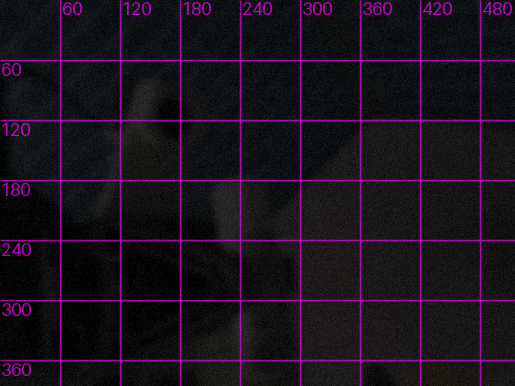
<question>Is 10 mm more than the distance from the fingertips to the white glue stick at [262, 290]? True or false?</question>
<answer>false</answer>
